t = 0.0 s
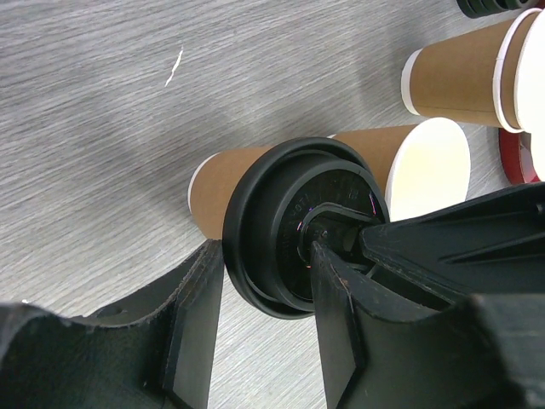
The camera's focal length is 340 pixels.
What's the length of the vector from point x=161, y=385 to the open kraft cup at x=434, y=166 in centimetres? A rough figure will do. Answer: 20cm
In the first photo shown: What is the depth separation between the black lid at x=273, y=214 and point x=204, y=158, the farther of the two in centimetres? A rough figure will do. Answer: 8cm
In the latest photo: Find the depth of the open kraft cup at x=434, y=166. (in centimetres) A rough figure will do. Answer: 21cm
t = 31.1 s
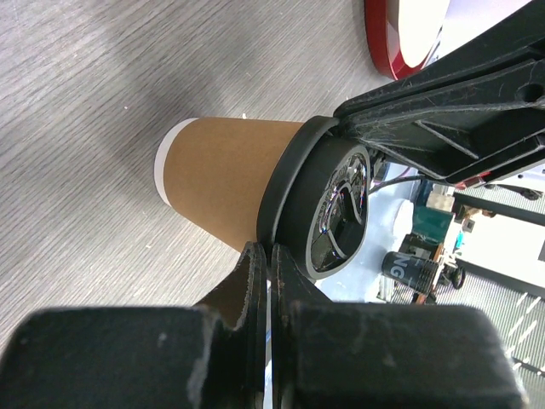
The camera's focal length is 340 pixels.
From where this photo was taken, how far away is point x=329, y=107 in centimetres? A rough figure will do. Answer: 36cm
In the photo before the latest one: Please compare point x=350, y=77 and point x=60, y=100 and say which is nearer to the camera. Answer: point x=60, y=100
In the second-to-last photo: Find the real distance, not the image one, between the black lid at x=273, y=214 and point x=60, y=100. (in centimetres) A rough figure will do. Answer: 13cm
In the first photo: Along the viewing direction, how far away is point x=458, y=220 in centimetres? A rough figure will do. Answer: 15cm
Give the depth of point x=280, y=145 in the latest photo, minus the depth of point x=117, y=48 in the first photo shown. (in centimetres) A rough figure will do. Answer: -4cm
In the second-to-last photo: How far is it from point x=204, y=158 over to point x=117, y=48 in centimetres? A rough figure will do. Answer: 8cm
